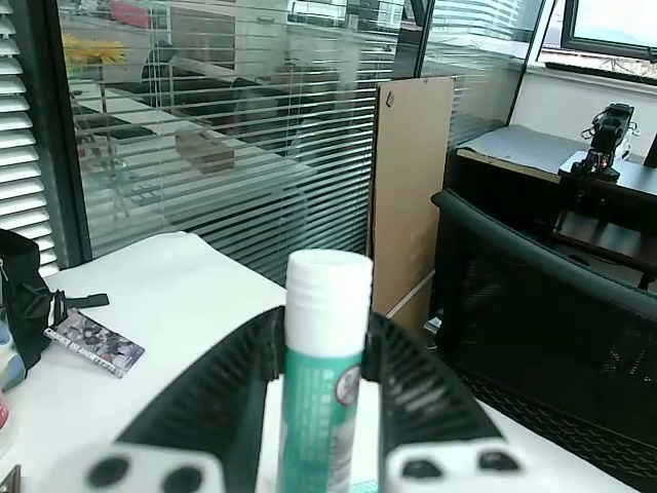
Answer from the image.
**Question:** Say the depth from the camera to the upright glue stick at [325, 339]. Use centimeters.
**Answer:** I'd say 12.2cm.

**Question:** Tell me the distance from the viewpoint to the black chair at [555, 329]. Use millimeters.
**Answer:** Looks like 606mm.

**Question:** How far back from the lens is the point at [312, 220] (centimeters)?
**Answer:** The camera is 124.2cm from the point at [312, 220].

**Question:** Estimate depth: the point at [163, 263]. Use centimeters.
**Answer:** That's 78.3cm.

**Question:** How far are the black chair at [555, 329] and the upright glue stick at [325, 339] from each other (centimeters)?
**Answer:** Best guess: 57.0cm.

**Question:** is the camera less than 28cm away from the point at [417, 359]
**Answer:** yes

